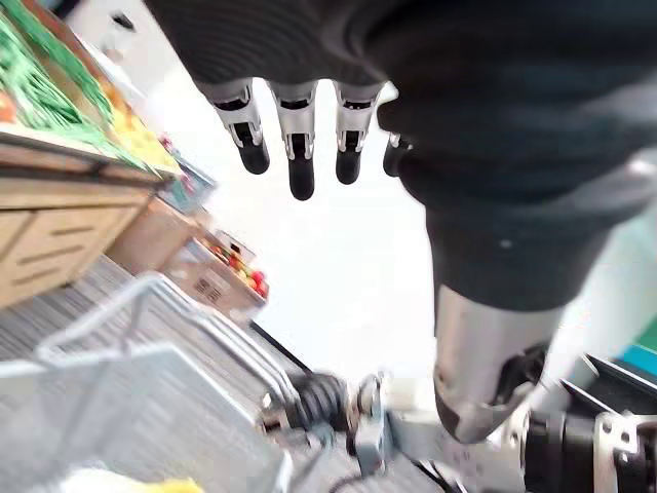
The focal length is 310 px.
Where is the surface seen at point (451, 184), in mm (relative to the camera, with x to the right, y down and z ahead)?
(26, -16, 70)

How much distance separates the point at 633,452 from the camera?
0.208 meters

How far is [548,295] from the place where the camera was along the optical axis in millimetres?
82

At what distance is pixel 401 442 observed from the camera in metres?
0.298

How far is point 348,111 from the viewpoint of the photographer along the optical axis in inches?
5.70

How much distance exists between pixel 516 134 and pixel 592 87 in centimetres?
1.1

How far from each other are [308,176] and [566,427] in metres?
0.262

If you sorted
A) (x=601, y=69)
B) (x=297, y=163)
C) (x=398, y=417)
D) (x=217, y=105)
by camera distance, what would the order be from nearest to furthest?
(x=601, y=69), (x=217, y=105), (x=297, y=163), (x=398, y=417)

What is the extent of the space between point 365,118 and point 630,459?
28.2 centimetres

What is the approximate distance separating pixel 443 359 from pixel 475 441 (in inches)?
2.55

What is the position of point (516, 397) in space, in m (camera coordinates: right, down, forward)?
(0.072, 0.057, 0.124)

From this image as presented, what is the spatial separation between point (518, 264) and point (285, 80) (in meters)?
0.078

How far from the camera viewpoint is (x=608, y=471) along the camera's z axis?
21.0 centimetres

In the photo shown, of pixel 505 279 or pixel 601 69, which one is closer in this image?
pixel 601 69

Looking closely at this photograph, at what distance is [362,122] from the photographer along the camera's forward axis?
0.503 feet

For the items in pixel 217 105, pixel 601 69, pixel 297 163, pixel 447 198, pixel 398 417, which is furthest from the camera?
pixel 398 417

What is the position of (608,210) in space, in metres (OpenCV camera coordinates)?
(0.053, -0.009, 0.060)

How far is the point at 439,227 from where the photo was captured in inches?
3.18

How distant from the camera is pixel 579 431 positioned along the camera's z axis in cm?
22.8

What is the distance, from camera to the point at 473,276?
0.278 feet

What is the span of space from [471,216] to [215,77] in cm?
8.1

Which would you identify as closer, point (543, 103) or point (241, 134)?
point (543, 103)

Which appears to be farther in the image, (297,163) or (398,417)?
(398,417)
